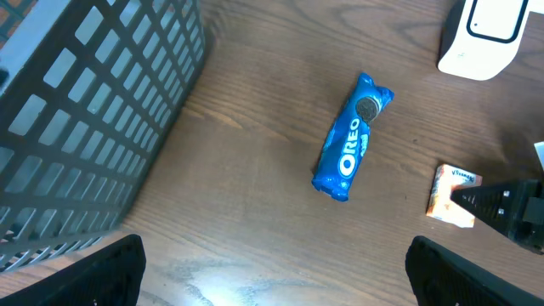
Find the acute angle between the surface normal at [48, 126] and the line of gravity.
81°
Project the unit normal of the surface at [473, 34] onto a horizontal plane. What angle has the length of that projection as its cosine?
73°
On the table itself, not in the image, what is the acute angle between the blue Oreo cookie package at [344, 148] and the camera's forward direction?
30°
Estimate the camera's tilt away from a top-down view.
16°
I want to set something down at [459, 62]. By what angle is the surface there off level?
86°
